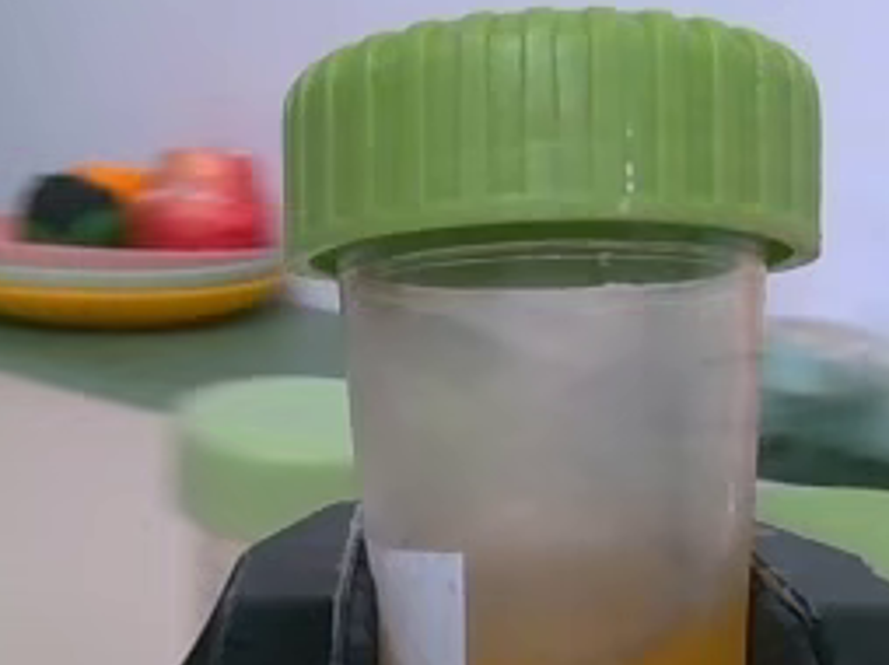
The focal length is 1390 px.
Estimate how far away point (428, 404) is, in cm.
8.0
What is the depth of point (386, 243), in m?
0.077
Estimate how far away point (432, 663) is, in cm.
8.0
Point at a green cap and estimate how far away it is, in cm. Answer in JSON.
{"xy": [526, 124], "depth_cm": 7.2}
